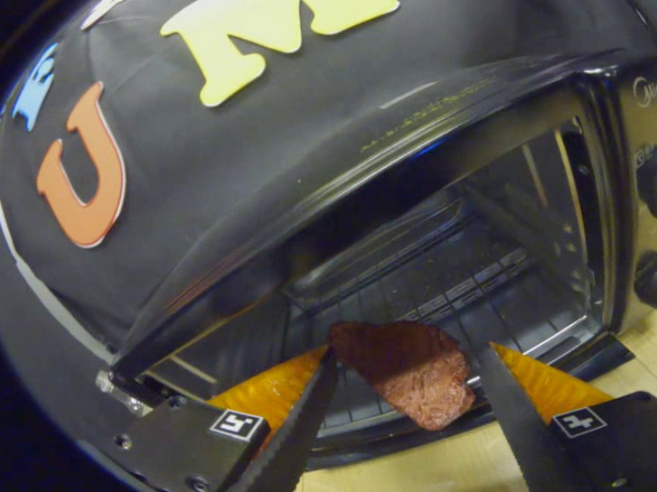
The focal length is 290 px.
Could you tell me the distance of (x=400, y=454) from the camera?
0.524ft

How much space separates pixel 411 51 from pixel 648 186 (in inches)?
17.06

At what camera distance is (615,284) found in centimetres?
8.8

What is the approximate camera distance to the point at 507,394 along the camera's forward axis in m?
0.09

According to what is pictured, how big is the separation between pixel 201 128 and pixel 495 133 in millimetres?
464

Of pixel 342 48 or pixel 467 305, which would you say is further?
pixel 342 48

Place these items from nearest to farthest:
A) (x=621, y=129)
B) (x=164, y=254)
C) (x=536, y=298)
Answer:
(x=621, y=129)
(x=536, y=298)
(x=164, y=254)

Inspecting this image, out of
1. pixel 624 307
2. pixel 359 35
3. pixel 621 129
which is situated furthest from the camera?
pixel 359 35

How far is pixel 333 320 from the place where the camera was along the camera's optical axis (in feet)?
0.93

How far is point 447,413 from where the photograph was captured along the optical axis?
11.4cm

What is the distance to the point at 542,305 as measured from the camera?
147 millimetres

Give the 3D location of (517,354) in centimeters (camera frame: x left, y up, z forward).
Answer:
(-8.5, -6.2, 10.8)

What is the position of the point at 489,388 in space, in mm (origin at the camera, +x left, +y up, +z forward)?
(-69, -80, 106)

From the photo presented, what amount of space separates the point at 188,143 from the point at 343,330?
1.359 feet

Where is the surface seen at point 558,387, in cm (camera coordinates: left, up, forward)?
(-8.2, -6.7, 7.3)

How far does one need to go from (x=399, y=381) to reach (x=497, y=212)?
0.17 meters

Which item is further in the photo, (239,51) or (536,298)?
(239,51)

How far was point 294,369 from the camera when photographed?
0.13 meters

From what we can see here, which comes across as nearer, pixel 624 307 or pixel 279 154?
pixel 624 307

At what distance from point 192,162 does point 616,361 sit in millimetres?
562

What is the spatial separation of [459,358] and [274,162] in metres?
0.39

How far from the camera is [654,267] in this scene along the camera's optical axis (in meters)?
0.07

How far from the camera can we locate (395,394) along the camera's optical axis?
0.458 feet
